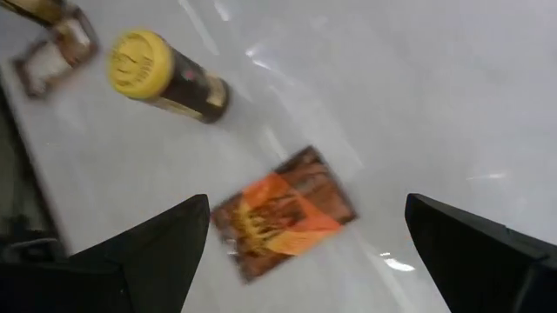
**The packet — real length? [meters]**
0.126 meters

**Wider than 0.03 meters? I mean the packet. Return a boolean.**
true

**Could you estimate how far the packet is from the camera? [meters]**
0.257 meters

